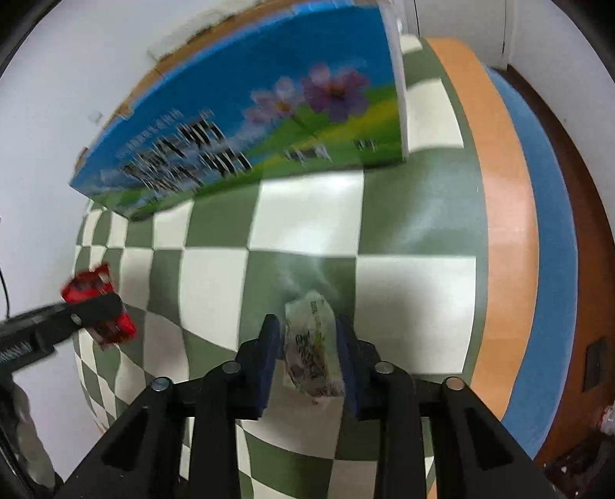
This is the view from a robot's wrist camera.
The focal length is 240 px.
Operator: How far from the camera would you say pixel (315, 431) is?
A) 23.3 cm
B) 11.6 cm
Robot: B)
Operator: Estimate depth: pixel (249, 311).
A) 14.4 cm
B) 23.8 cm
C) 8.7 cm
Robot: A)
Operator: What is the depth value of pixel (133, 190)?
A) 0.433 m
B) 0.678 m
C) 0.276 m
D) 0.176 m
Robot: D)
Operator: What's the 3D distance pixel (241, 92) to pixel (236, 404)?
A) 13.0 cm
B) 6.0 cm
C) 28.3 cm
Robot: A)
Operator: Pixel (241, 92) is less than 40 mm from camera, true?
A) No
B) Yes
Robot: A)
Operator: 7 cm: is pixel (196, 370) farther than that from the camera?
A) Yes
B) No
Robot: A)
